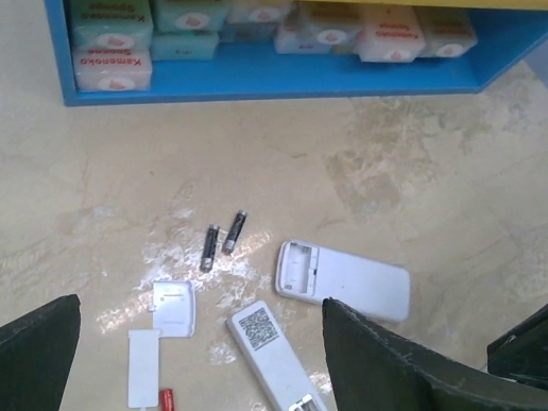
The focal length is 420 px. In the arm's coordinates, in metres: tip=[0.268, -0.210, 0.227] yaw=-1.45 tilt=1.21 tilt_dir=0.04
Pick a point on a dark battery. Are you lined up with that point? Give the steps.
Dark battery: at (211, 235)
Going straight down, the gripper lands at: (160, 357)
Gap right in the picture ≈ 0.043 m
Gap up in the picture ≈ 0.110 m
Picture right, in the arm's axes = (cos(yaw), sin(yaw)) = (cos(-1.45), sin(-1.45)) = (0.121, -0.993)
Picture up, in the arm's axes = (-sin(yaw), cos(yaw)) = (0.993, 0.121)
Move = gap right · picture right + gap up · picture up = 0.043 · (0.121, -0.993) + 0.110 · (0.993, 0.121) = (0.114, -0.029) m
Goal = tip + move = (0.268, -0.210) + (0.114, -0.029) = (0.382, -0.239) m
Length of the move = √(0.114² + (-0.029)²) = 0.118 m
Lined up (within 0.02 m)? 0.118 ≥ 0.02, so no
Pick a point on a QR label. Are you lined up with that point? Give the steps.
QR label: at (256, 325)
Going straight down, the gripper lands at: (160, 357)
Gap right in the picture ≈ 0.079 m
Gap up in the picture ≈ 0.026 m
Picture right, in the arm's axes = (cos(yaw), sin(yaw)) = (cos(-1.45), sin(-1.45)) = (0.121, -0.993)
Picture up, in the arm's axes = (-sin(yaw), cos(yaw)) = (0.993, 0.121)
Move = gap right · picture right + gap up · picture up = 0.079 · (0.121, -0.993) + 0.026 · (0.993, 0.121) = (0.035, -0.075) m
Goal = tip + move = (0.268, -0.210) + (0.035, -0.075) = (0.303, -0.285) m
Length of the move = √(0.035² + (-0.075)²) = 0.083 m
Lined up (within 0.02 m)? 0.083 ≥ 0.02, so no
